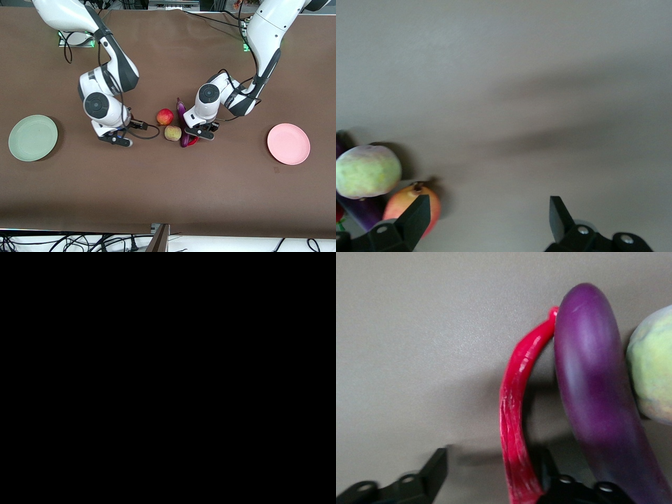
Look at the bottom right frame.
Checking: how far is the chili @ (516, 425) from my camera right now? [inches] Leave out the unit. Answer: 5
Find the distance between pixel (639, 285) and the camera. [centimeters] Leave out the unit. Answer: 14
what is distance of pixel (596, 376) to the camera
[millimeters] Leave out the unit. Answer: 102
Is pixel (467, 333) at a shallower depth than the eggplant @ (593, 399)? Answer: no
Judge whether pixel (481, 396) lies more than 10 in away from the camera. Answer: no
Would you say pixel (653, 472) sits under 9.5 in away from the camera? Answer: yes
